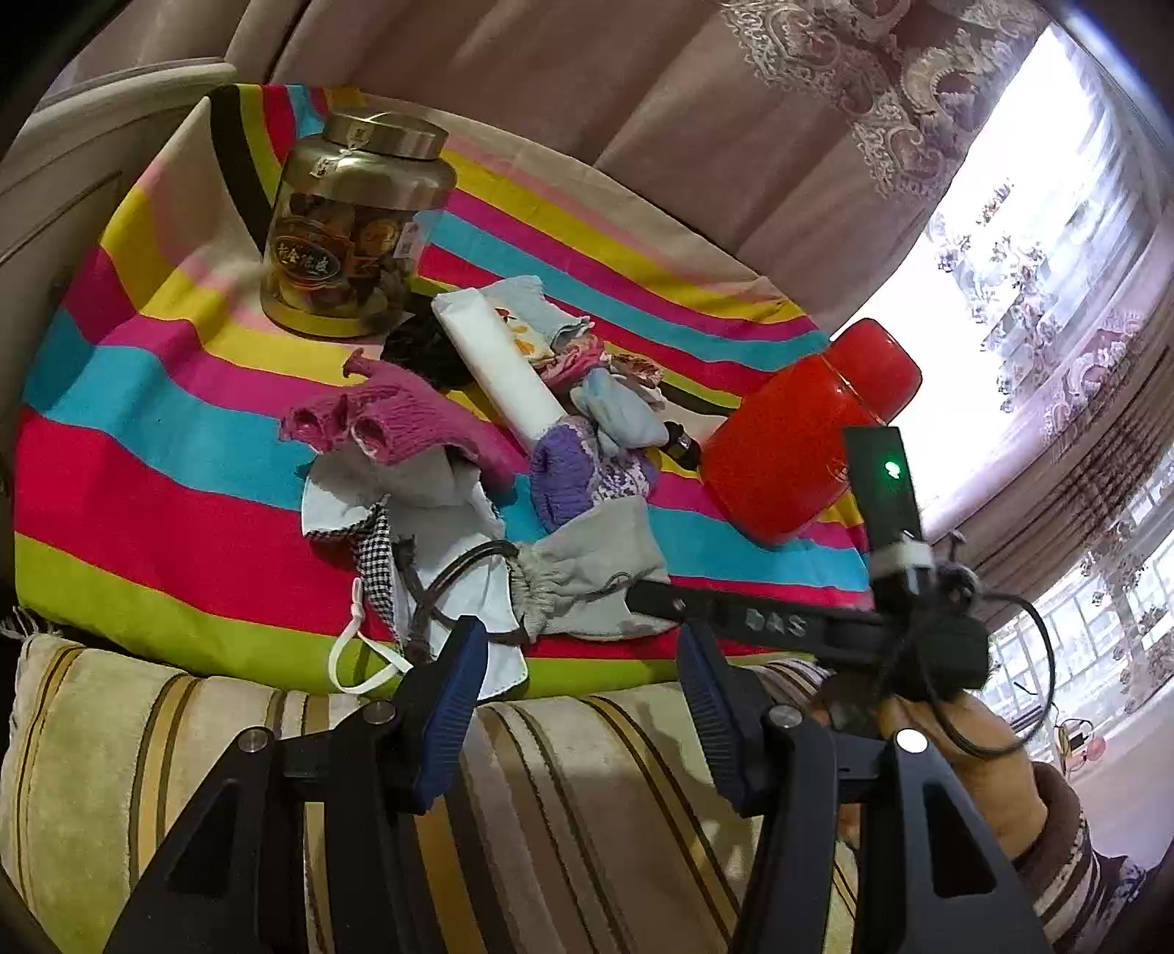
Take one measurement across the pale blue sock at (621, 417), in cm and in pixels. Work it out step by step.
Real span ~ 6.9 cm
Endpoints: (587, 373), (646, 448)
Apparent span = sqrt((646 - 587)**2 + (448 - 373)**2) = 95 px
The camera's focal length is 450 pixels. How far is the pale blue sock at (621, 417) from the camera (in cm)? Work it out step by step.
Distance from the camera = focal length * real span / apparent span = 450 * 6.9 / 95 = 32.7 cm
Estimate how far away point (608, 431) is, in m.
0.301
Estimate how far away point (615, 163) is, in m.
0.515
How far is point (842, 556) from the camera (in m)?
0.516
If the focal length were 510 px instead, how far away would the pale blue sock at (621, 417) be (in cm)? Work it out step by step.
Distance from the camera = focal length * real span / apparent span = 510 * 6.9 / 95 = 37.0 cm
